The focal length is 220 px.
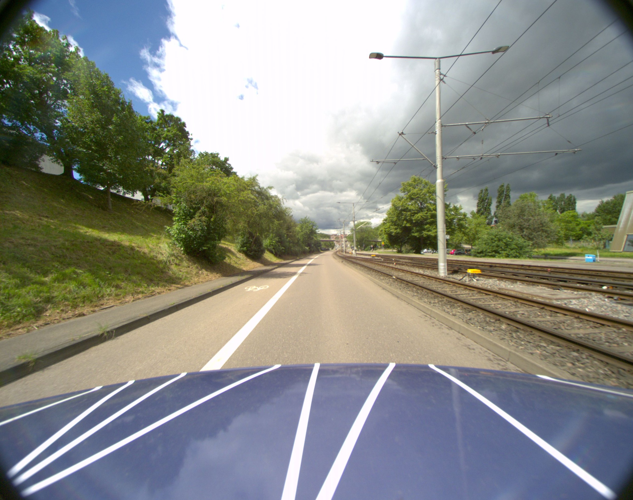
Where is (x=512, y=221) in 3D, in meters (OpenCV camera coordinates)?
(23.17, -3.69, 26.40)

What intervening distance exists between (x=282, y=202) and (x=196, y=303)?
15.5 meters

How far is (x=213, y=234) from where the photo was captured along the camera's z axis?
1320 cm

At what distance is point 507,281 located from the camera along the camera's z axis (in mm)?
8688

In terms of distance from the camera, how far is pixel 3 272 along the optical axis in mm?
5238

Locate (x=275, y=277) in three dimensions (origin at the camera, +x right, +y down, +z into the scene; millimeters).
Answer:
(-2667, 1582, 14126)

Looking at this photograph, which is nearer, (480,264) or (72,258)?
(72,258)

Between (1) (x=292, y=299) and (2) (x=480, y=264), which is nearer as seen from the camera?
(1) (x=292, y=299)

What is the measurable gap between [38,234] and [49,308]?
4688 millimetres

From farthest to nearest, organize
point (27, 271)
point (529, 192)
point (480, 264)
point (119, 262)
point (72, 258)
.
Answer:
point (529, 192) > point (480, 264) > point (119, 262) > point (72, 258) > point (27, 271)

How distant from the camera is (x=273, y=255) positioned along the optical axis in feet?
104

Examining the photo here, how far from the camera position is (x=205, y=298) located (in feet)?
25.0

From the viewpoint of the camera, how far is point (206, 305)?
7.15m

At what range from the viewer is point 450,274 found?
39.8 feet

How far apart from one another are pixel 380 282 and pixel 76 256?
36.2ft

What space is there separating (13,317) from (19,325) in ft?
0.81

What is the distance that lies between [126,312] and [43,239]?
179 inches

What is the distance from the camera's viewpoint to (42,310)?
4962 millimetres

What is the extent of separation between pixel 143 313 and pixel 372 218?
43.0 m

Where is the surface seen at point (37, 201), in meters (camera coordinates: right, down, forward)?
(-14.67, -2.67, 11.63)

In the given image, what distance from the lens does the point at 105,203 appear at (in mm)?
17890

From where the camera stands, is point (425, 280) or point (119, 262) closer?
point (119, 262)

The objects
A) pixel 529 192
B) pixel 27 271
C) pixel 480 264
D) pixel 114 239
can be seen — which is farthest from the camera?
pixel 529 192
